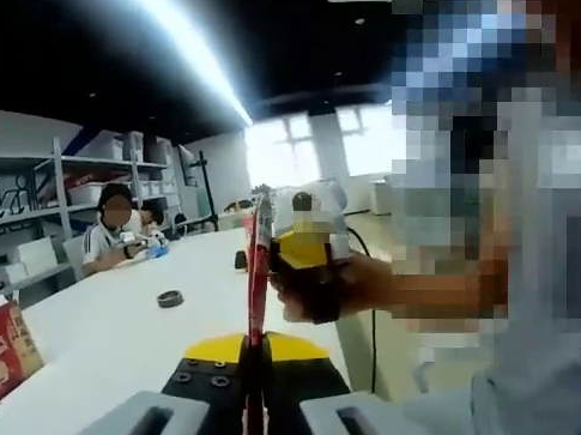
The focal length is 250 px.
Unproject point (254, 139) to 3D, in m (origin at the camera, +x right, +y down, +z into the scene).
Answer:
(-0.706, -1.573, 4.922)

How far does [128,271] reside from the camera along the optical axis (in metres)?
1.085

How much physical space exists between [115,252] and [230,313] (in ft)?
3.842

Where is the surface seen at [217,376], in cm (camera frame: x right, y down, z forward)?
(-2.3, 5.3, 7.0)

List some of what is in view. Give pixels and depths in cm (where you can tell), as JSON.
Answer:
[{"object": "white table", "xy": [128, 346], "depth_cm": 42.6}, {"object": "small black ring", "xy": [169, 298]}, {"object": "thin red coffee pouch", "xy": [258, 287]}]

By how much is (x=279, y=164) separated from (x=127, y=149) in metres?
2.833

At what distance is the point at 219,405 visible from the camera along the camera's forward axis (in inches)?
2.21

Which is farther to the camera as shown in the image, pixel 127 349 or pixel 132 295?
pixel 132 295

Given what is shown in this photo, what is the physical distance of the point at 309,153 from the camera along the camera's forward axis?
484.2cm

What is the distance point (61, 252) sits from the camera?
185.1cm

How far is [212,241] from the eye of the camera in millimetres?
1587

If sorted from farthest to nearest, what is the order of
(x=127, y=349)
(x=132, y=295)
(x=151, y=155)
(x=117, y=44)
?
(x=151, y=155), (x=117, y=44), (x=132, y=295), (x=127, y=349)

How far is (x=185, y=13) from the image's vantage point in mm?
1591

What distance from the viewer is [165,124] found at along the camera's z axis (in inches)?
161.07

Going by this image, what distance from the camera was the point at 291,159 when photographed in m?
4.870

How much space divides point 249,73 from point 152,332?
3516mm

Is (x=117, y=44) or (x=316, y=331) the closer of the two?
(x=316, y=331)

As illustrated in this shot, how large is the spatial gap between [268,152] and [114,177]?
292.7cm
